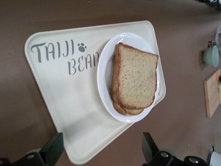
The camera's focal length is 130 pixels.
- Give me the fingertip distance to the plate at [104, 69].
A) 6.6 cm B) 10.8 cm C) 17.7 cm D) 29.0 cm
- C) 17.7 cm
